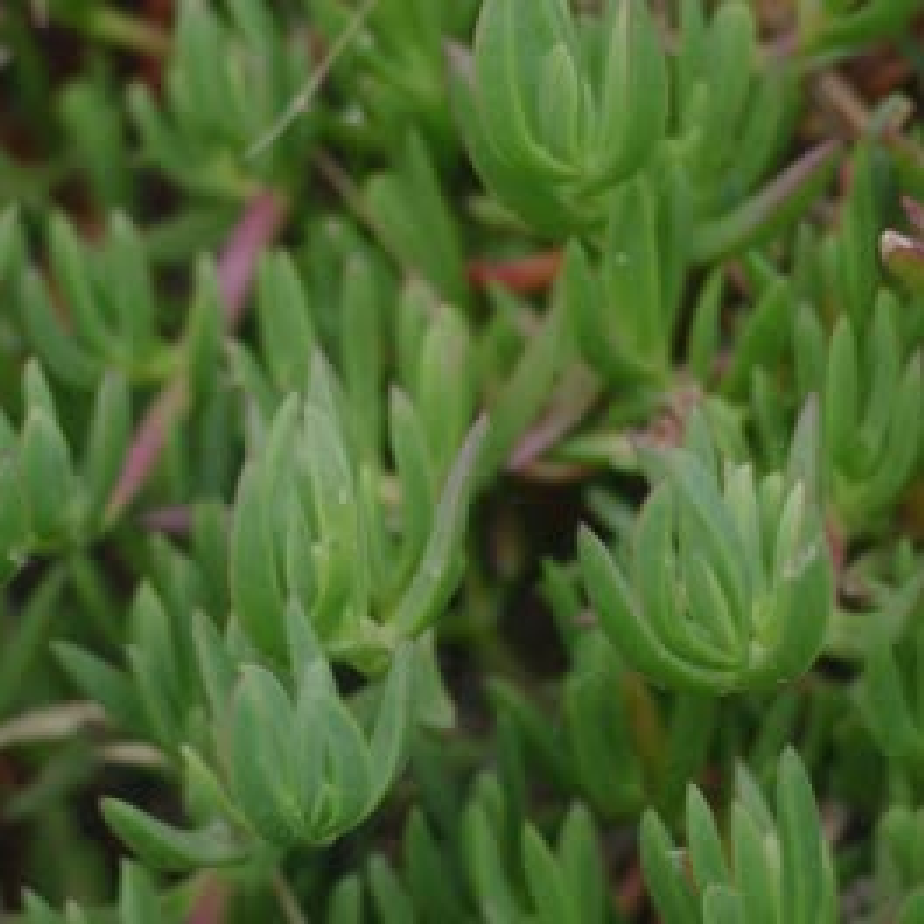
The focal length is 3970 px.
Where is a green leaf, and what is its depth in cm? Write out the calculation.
Pixel: (173, 841)
Edge pixels: (103, 817), (243, 859)
Apparent size = sqrt((243 - 103)^2 + (859 - 817)^2) = 146 px
True size: about 2.9 cm
Distance from the camera = focal length * true size / apparent size = 3970 * 2.9 / 146 = 78.9 cm
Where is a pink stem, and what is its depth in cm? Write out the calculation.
Pixel: (232, 306)
Edge pixels: (113, 516), (274, 194)
Apparent size = sqrt((274 - 113)^2 + (516 - 194)^2) = 360 px
True size: about 8.4 cm
Distance from the camera = focal length * true size / apparent size = 3970 * 8.4 / 360 = 92.6 cm
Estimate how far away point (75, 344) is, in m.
0.896
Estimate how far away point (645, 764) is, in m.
0.838
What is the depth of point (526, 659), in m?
0.921
